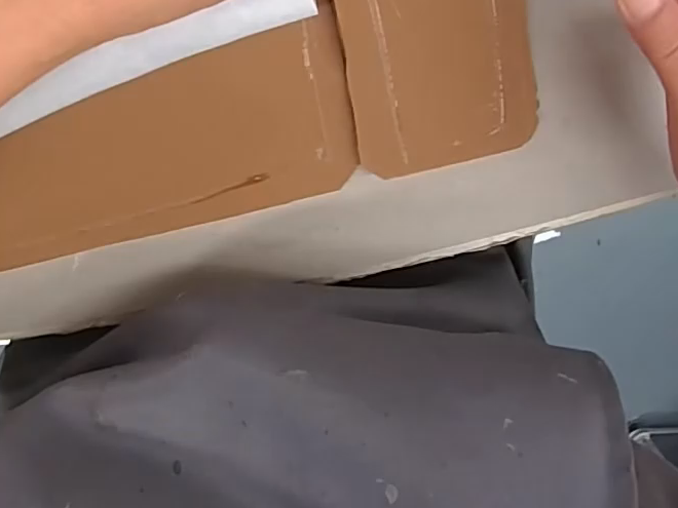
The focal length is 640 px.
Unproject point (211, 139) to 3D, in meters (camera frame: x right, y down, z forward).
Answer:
(-0.047, -0.042, 0.227)

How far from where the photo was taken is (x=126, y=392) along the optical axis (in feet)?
0.61

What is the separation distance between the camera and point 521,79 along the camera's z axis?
24.3 centimetres

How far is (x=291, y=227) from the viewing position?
9.86 inches

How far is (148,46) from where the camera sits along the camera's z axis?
0.19 m

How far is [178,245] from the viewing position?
0.24m

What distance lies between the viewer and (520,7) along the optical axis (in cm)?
23.1

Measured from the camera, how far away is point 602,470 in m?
0.17

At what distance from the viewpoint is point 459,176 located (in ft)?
0.84

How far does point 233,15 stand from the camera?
192 millimetres

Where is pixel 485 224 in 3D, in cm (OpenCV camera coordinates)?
(6.4, -1.1, 26.9)
